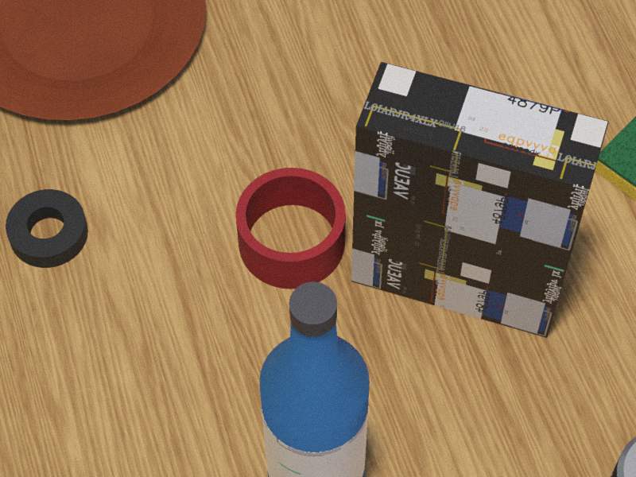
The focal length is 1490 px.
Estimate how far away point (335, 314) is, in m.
0.93
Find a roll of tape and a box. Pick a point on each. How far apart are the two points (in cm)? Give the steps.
Roll of tape: pixel (38, 211), depth ≈ 129.7 cm
Box: pixel (469, 196), depth ≈ 110.4 cm
Difference in the image plane ≈ 35.6 cm
Depth difference = 129.7 - 110.4 = 19.3 cm
Straight-line distance = sqrt(difference in the image plane^2 + depth difference^2) = sqrt(35.6^2 + 19.3^2) = 40.5 cm
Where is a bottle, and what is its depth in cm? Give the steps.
Position in the image: (314, 394)
Edge pixels: (259, 379), (369, 379)
Apparent span = 369 - 259 = 110 px
Real span ≈ 7.5 cm
Depth = focal length * real span / apparent span = 1490 * 7.5 / 110 = 101.6 cm
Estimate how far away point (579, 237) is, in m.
1.30
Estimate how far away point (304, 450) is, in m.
1.04
